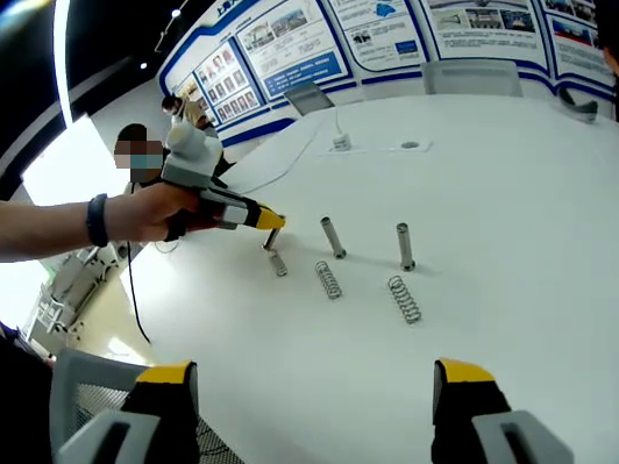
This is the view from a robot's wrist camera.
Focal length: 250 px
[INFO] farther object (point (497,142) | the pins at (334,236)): point (497,142)
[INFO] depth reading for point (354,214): 364 millimetres
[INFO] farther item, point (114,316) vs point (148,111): point (148,111)
